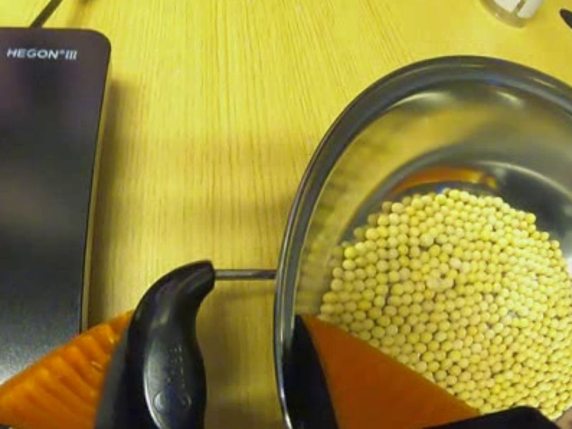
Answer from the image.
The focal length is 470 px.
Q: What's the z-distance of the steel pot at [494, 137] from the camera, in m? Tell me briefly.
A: The distance between the lens and the steel pot at [494, 137] is 0.209 m.
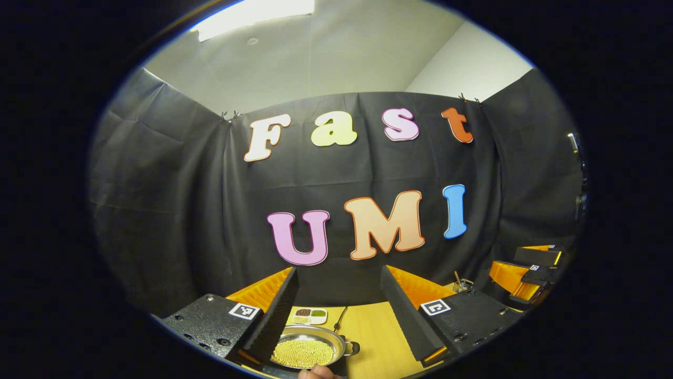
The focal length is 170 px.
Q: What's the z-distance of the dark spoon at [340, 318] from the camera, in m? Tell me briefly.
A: The distance between the lens and the dark spoon at [340, 318] is 0.547 m.
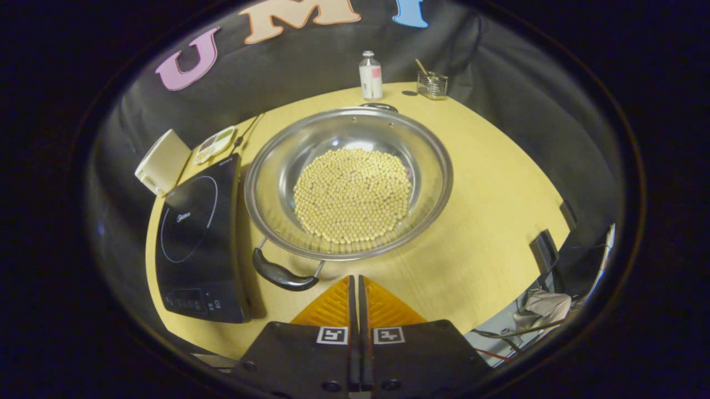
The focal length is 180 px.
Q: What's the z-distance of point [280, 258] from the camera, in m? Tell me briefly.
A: The distance between the lens and point [280, 258] is 0.223 m.
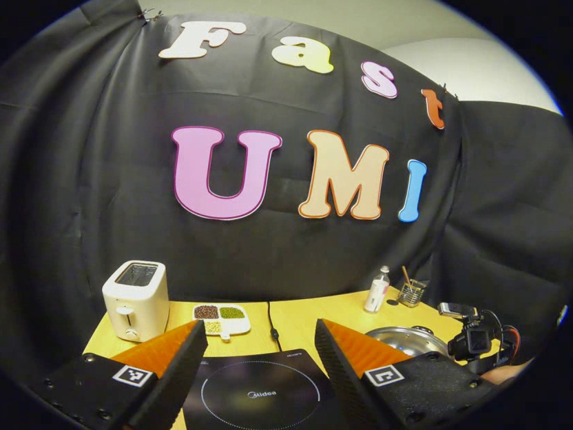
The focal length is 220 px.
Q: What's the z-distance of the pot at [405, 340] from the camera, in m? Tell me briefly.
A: The distance between the lens and the pot at [405, 340] is 0.391 m.
